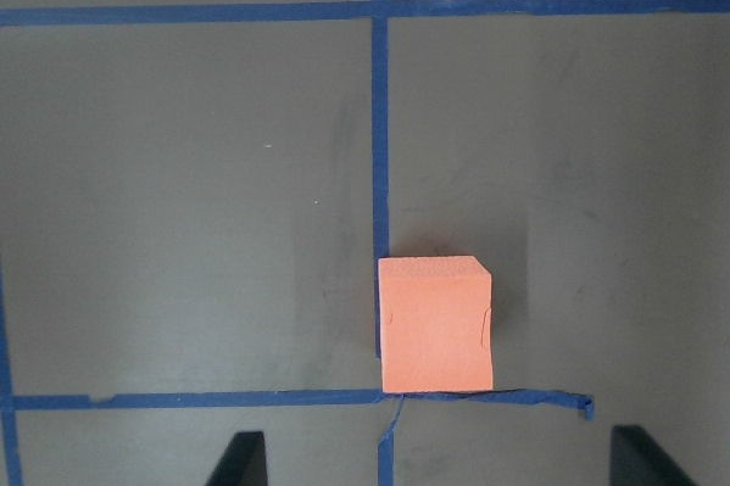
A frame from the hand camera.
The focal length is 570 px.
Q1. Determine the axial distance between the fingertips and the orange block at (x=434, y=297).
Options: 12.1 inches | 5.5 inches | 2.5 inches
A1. 5.5 inches

